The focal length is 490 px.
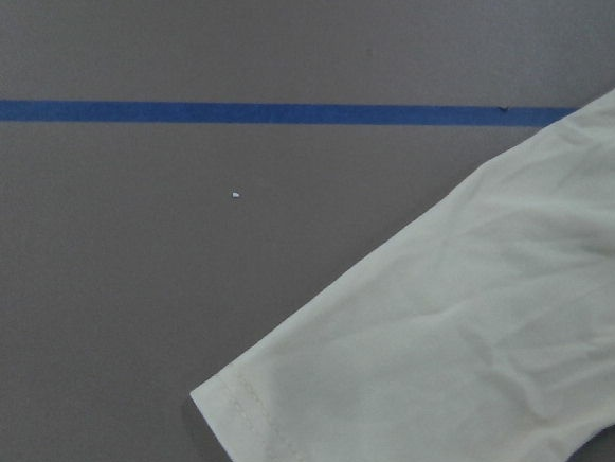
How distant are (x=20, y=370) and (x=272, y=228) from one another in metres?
0.109

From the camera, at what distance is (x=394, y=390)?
19.0cm

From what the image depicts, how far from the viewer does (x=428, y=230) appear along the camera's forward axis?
0.683 ft

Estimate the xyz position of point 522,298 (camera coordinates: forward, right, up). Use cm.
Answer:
(20.4, 8.9, -2.8)

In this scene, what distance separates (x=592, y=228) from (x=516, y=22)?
0.354 feet

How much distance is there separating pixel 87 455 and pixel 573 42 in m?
0.282

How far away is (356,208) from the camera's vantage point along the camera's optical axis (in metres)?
0.211

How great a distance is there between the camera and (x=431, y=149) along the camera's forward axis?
22.1 cm

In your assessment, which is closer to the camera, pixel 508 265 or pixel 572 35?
pixel 508 265

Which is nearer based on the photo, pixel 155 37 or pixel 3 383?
pixel 3 383

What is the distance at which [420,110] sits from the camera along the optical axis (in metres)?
0.226

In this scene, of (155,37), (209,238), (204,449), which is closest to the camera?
(204,449)

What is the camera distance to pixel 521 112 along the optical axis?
230mm

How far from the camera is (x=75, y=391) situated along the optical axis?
183mm

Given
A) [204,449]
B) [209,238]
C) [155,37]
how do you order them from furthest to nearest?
1. [155,37]
2. [209,238]
3. [204,449]

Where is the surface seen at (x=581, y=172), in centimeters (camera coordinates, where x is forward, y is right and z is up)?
(22.2, 12.3, 2.6)

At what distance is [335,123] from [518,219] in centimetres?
9.0

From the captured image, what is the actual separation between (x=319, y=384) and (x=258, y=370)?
0.024m

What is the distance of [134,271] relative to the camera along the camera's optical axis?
0.196 m

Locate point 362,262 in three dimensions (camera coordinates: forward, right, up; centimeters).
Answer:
(20.2, 2.3, -1.3)

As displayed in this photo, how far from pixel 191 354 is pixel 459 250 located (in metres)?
0.117

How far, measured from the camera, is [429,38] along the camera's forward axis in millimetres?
237
